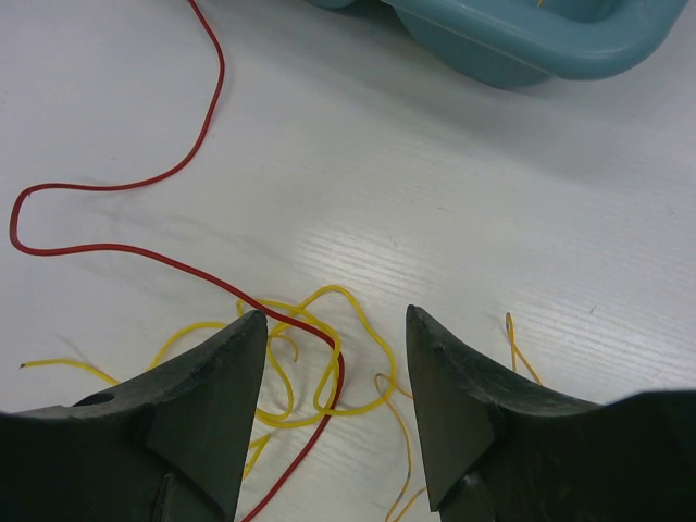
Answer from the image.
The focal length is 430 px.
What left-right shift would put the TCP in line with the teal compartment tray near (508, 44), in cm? Right 6.9 centimeters.
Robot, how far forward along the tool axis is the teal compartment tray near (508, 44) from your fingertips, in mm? Approximately 94 millimeters.
